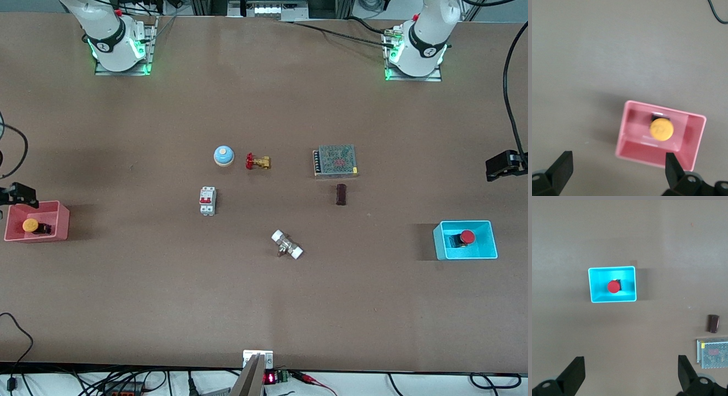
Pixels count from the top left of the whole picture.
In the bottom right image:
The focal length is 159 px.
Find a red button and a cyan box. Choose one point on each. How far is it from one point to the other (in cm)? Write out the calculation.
Red button: at (613, 286), depth ≈ 48.1 cm
Cyan box: at (594, 296), depth ≈ 51.4 cm
Gap in the image plane ≈ 7.3 cm
Depth gap = 51.4 − 48.1 = 3.3 cm
Distance = √(gap in the image plane² + depth gap²) = √(7.3² + 3.3²) = 8.0 cm
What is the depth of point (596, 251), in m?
0.540
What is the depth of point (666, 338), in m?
0.590
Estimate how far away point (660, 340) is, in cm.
59.3
